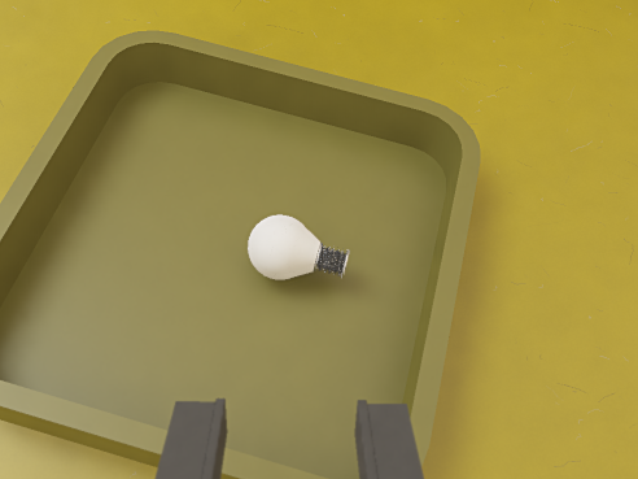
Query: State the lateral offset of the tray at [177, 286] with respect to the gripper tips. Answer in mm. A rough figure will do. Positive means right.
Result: -47
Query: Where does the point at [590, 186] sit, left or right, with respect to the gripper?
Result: right
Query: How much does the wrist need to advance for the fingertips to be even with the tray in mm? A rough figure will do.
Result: 115
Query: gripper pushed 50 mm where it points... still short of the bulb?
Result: yep
